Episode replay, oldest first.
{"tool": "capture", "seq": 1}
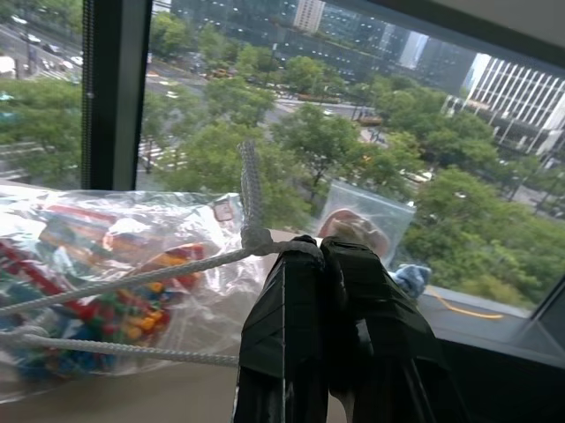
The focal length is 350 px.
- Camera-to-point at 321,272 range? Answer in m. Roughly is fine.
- 0.08 m
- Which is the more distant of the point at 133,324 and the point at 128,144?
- The point at 128,144
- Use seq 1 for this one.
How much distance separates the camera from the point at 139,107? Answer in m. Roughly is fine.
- 0.63 m
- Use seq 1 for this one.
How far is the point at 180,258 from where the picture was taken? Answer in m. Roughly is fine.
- 0.36 m
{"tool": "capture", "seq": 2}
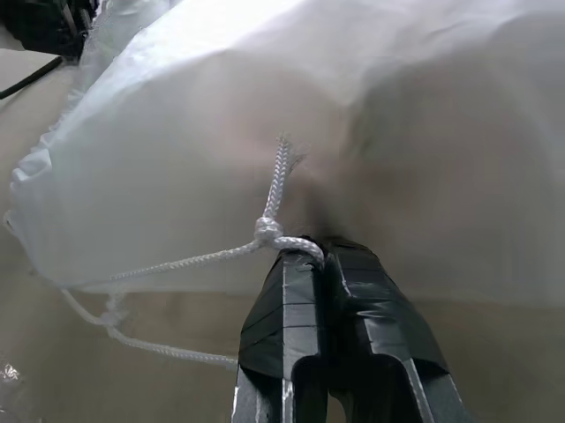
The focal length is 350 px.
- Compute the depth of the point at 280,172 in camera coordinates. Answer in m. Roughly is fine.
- 0.08 m
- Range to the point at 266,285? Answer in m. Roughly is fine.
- 0.07 m
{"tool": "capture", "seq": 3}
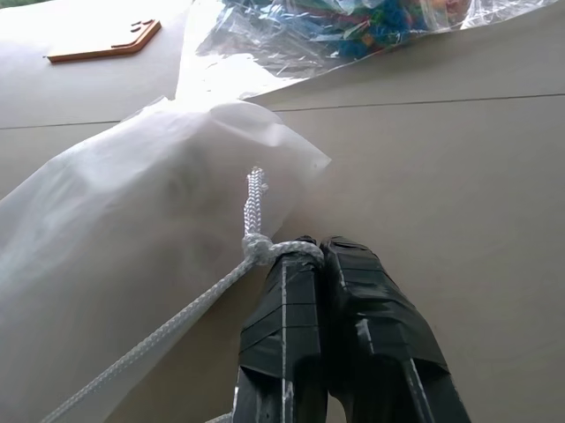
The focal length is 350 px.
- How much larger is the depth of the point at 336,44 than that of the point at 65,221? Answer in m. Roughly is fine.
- 0.14 m
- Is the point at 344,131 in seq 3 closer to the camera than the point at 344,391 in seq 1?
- No
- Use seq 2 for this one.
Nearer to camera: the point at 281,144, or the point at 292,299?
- The point at 292,299
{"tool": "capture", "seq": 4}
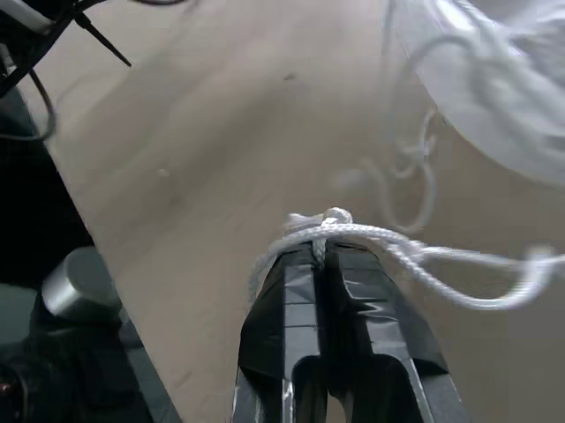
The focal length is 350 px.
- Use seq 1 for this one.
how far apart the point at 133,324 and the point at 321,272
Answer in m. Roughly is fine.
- 0.28 m
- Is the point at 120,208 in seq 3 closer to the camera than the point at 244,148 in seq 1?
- No
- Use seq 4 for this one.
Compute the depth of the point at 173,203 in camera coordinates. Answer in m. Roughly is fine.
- 0.21 m
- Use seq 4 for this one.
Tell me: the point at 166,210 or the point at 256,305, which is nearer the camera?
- The point at 256,305
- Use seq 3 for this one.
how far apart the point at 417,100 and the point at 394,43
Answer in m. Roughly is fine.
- 0.07 m
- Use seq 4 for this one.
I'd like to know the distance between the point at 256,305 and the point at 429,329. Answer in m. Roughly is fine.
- 0.03 m
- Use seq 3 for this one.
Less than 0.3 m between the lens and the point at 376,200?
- Yes
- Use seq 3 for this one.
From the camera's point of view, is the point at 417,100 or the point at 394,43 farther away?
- The point at 394,43
